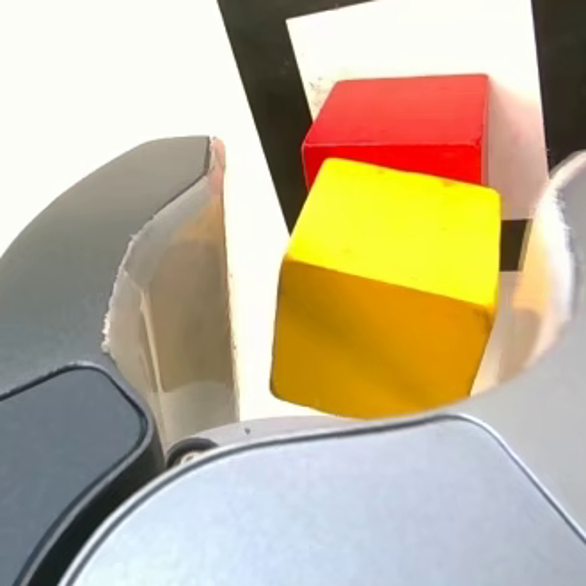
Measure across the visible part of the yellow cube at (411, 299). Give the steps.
Physical span ≈ 3.9 cm
Edge pixels: (281, 276), (494, 315)
Span in the image = √((494 - 281)² + (315 - 276)²) = 217 px
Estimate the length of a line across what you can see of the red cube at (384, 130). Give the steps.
Physical span ≈ 4.0 cm
Edge pixels: (309, 132), (485, 129)
Span in the image = √((485 - 309)² + (132 - 129)²) = 176 px
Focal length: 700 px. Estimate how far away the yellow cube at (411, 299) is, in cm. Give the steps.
Distance from the camera = focal length · physical span / span in the image = 700 · 3.9 / 217 = 12.6 cm
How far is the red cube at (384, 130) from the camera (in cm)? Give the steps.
Distance from the camera = focal length · physical span / span in the image = 700 · 4.0 / 176 = 15.9 cm
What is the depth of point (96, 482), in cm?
6.2
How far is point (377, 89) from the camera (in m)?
0.183
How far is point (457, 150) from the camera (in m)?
0.150
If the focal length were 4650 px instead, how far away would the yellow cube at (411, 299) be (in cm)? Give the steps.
Distance from the camera = focal length · physical span / span in the image = 4650 · 3.9 / 217 = 83.6 cm
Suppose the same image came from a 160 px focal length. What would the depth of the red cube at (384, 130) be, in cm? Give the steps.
Distance from the camera = focal length · physical span / span in the image = 160 · 4.0 / 176 = 3.6 cm
